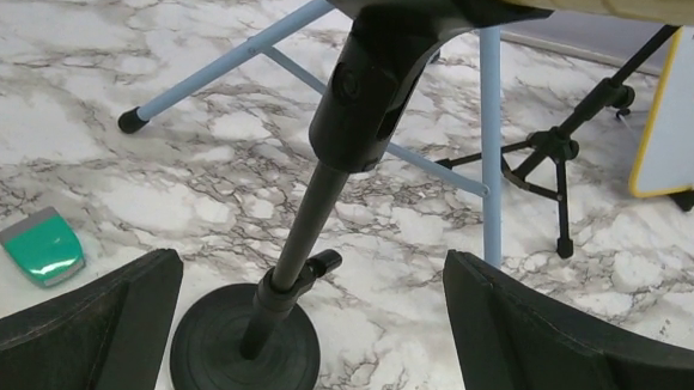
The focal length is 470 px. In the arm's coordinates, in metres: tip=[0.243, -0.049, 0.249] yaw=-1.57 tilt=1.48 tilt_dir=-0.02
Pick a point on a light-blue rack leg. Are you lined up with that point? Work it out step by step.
Light-blue rack leg: pixel (312, 11)
Going straight down, the gripper lands at: (310, 262)
Gap right in the picture ≈ 0.012 m
Gap up in the picture ≈ 0.255 m
Picture right, in the arm's axes = (cos(yaw), sin(yaw)) = (cos(-1.57), sin(-1.57)) = (0.001, -1.000)
Picture up, in the arm's axes = (-sin(yaw), cos(yaw)) = (1.000, 0.001)
Move = gap right × picture right + gap up × picture up = 0.012 × (0.001, -1.000) + 0.255 × (1.000, 0.001) = (0.255, -0.012) m
New position = tip + move = (0.243, -0.049) + (0.255, -0.012) = (0.498, -0.061) m
Length of the move = √(0.255² + (-0.012)²) = 0.255 m
Lined up (within 0.02 m)? 0.255 ≥ 0.02, so no
